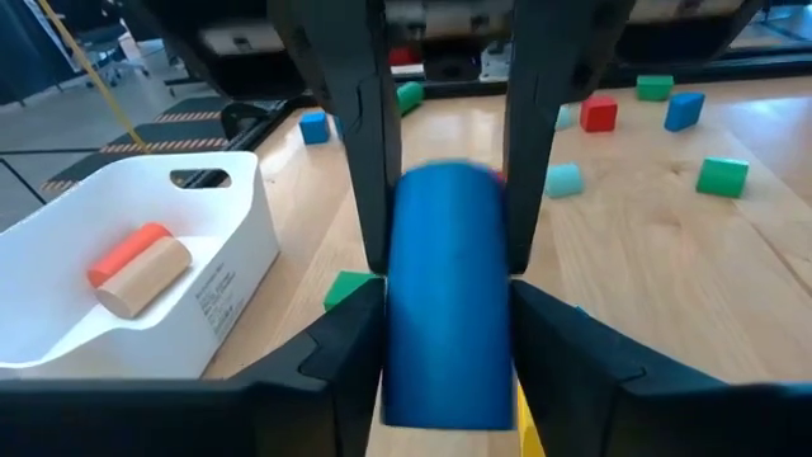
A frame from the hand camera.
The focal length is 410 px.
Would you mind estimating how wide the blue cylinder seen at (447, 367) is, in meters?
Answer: about 0.028m
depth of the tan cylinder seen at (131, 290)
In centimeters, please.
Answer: about 28.5cm
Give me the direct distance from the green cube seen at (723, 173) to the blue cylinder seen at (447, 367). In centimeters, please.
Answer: about 35.1cm
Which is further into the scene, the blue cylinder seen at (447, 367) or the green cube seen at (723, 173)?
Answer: the green cube
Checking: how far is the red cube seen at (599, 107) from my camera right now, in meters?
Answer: about 0.431m
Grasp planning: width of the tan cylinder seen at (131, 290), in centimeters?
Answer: about 3.0cm
